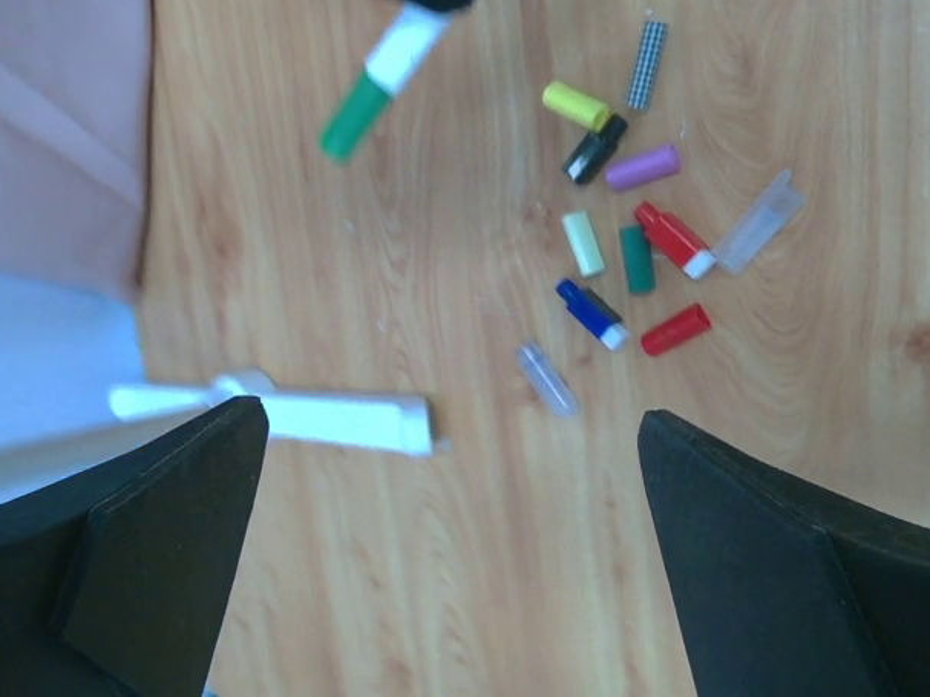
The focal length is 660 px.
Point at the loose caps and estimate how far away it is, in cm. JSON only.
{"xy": [636, 258], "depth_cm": 29.8}
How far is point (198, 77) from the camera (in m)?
0.479
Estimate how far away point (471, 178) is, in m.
0.354
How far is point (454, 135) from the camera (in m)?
0.355
